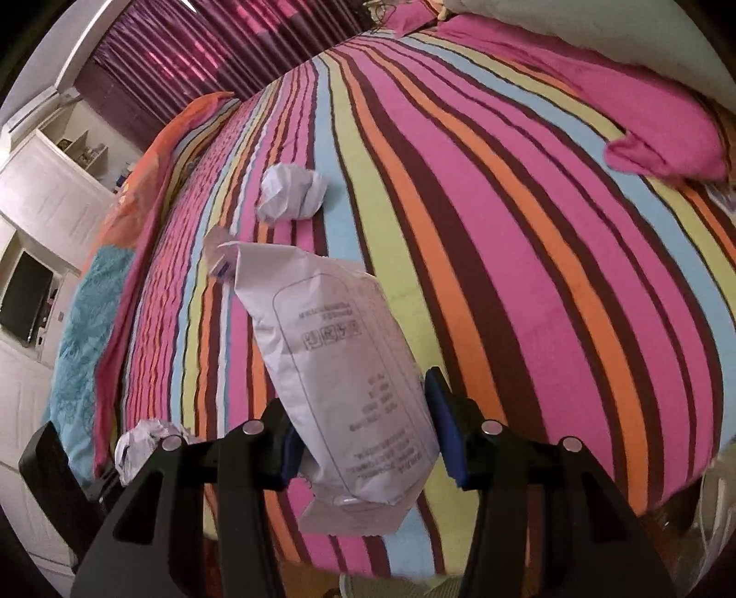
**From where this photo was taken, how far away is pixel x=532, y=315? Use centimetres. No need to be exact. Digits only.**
15

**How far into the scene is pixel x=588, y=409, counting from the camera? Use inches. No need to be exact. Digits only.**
4

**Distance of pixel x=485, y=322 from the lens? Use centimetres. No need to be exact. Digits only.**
16

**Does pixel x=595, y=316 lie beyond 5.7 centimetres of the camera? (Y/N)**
Y.

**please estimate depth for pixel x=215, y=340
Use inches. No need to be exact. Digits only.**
11

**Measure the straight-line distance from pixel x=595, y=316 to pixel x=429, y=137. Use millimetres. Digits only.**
239

